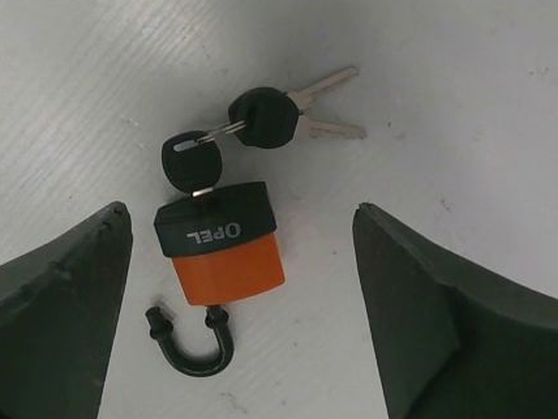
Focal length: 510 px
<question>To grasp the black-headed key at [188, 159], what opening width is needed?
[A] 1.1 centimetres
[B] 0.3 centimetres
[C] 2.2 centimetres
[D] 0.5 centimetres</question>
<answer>[C] 2.2 centimetres</answer>
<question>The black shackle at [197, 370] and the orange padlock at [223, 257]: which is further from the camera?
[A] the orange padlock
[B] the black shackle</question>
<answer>[B] the black shackle</answer>
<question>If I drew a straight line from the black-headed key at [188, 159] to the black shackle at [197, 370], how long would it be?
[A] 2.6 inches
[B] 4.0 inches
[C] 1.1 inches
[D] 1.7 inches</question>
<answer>[B] 4.0 inches</answer>
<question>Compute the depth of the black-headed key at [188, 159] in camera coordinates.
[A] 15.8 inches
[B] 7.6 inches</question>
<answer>[B] 7.6 inches</answer>
